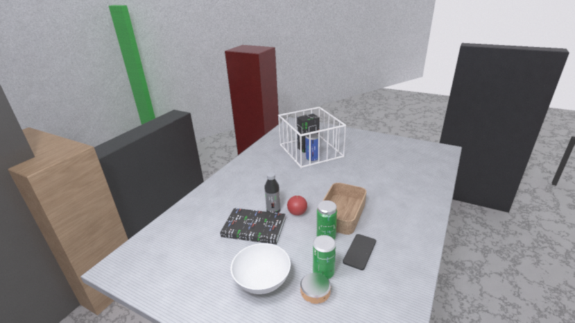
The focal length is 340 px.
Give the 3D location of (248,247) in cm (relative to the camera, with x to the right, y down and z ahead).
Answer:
(-12.1, 26.5, 103.0)

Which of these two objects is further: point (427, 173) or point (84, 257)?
point (84, 257)

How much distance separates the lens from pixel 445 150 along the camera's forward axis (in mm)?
1640

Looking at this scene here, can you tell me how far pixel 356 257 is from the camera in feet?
3.449

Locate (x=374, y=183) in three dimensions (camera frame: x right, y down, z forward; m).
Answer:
(0.367, 0.093, 1.415)

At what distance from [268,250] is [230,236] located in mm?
177

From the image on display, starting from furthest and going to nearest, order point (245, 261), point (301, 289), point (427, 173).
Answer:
point (427, 173)
point (245, 261)
point (301, 289)

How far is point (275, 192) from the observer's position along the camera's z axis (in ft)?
3.979

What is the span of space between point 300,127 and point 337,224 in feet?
2.015

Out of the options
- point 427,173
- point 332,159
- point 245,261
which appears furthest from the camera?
point 332,159

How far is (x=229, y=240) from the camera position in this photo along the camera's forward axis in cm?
115.0

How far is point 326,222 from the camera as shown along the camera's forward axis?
107.4 centimetres

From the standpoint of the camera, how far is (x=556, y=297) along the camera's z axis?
1.965 m

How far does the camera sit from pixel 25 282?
5.640 ft

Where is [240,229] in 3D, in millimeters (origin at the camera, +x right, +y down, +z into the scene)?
(-164, 235, 1165)

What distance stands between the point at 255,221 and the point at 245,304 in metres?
0.323

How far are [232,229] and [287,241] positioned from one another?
195mm

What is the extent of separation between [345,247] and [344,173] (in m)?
0.458

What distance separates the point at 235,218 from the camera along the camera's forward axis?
121.7 cm

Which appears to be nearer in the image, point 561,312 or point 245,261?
point 245,261

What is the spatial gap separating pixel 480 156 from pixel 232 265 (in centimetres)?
226.2

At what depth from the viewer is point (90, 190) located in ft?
5.763

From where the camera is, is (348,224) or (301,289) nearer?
(301,289)
